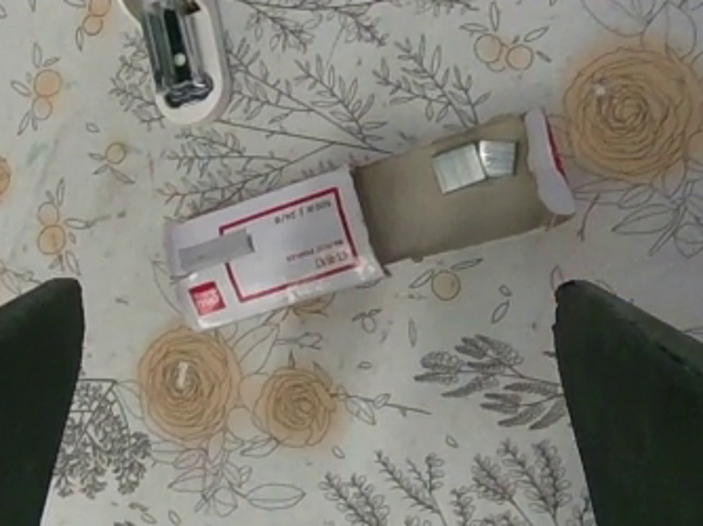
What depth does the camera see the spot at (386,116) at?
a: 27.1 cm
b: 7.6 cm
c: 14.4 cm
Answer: a
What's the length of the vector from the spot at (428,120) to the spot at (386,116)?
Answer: 1.4 cm.
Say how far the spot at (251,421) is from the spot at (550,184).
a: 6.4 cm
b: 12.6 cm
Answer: b
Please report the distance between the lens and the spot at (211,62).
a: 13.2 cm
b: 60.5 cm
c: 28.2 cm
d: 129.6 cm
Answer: c
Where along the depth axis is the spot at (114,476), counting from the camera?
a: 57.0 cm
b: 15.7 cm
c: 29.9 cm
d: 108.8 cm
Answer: c
